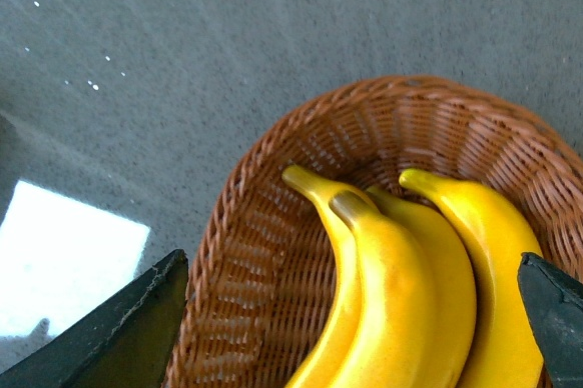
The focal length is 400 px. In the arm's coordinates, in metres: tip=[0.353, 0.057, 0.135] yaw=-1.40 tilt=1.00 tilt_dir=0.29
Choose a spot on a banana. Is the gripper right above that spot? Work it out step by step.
Banana: pixel (502, 371)
Going straight down, the gripper lands at: (376, 317)
Error right in the picture ~ 0.063 m
Error up in the picture ~ -0.024 m
Picture right, in the arm's axes = (cos(yaw), sin(yaw)) = (cos(-1.40), sin(-1.40)) = (0.170, -0.985)
Picture up, in the arm's axes = (-sin(yaw), cos(yaw)) = (0.985, 0.170)
Move = error right * picture right + error up * picture up = 0.063 * (0.170, -0.985) + (-0.024) * (0.985, 0.170) = (-0.013, -0.066) m
New position = tip + move = (0.353, 0.057) + (-0.013, -0.066) = (0.340, -0.009) m
Distance to move = sqrt((-0.013)**2 + (-0.066)**2) = 0.067 m
Lined up (within 0.02 m)? 0.067 >= 0.02, so no
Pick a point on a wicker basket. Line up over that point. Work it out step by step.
Wicker basket: pixel (261, 276)
Going straight down, the gripper lands at: (376, 317)
Error right in the picture ~ -0.082 m
Error up in the picture ~ 0.035 m
Picture right, in the arm's axes = (cos(yaw), sin(yaw)) = (cos(-1.40), sin(-1.40)) = (0.170, -0.985)
Picture up, in the arm's axes = (-sin(yaw), cos(yaw)) = (0.985, 0.170)
Move = error right * picture right + error up * picture up = -0.082 * (0.170, -0.985) + 0.035 * (0.985, 0.170) = (0.021, 0.087) m
New position = tip + move = (0.353, 0.057) + (0.021, 0.087) = (0.374, 0.144) m
Distance to move = sqrt(0.021**2 + 0.087**2) = 0.089 m
Already lined up (within 0.02 m)? 0.089 >= 0.02, so no
